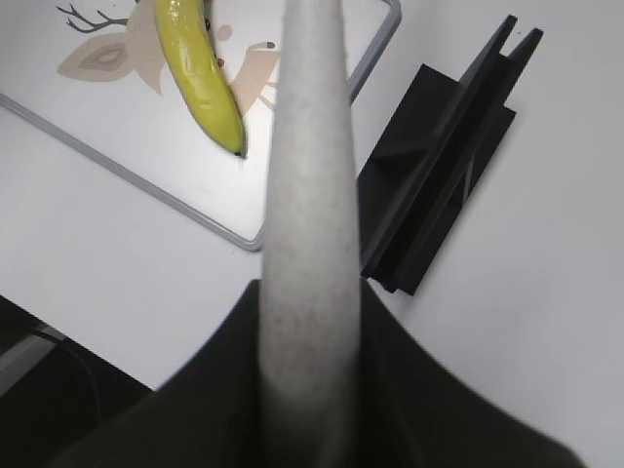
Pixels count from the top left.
Q: What's the distance to the spot at pixel 404,372 from the camera position, in m?
A: Around 0.078 m.
Q: Which is further into the scene, the spot at pixel 6,50 or the spot at pixel 197,435?
A: The spot at pixel 6,50.
Q: camera distance: the spot at pixel 313,161 less than the spot at pixel 452,19? (Y/N)
A: Y.
Q: What is the depth value of the spot at pixel 121,178, in m?
A: Around 0.373 m.
Q: How far apart are the spot at pixel 313,161 and the spot at pixel 6,50 in real space, point to point, in m?
A: Around 0.399 m.
Q: does the spot at pixel 571,333 exceed 0.77 m in distance from the camera
(Y/N)
A: N.
